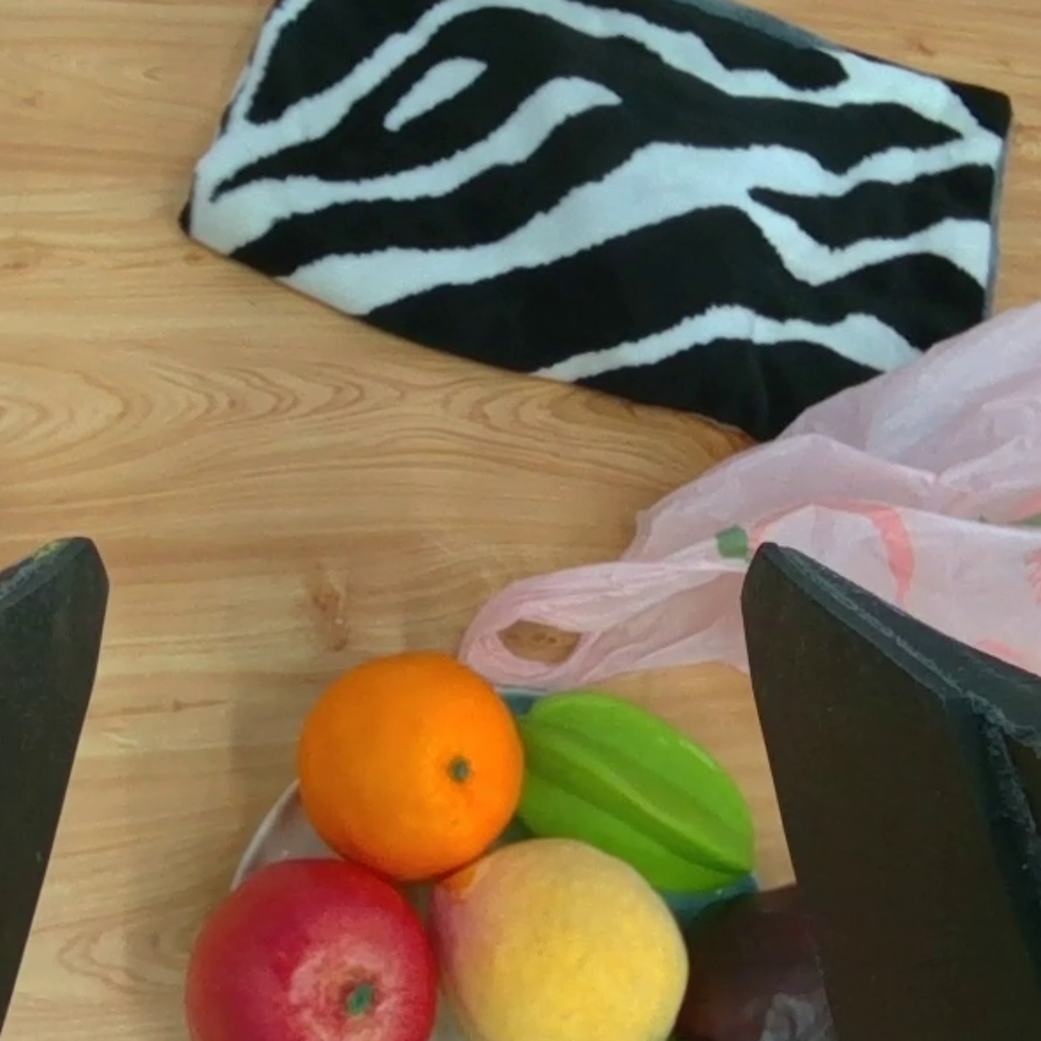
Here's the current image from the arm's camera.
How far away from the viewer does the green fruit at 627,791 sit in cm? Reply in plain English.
The green fruit at 627,791 sits about 38.9 centimetres away.

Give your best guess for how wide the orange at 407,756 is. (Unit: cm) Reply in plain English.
Best guess: 7.4 centimetres.

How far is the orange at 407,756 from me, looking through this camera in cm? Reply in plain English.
Somewhere near 36.1 centimetres.

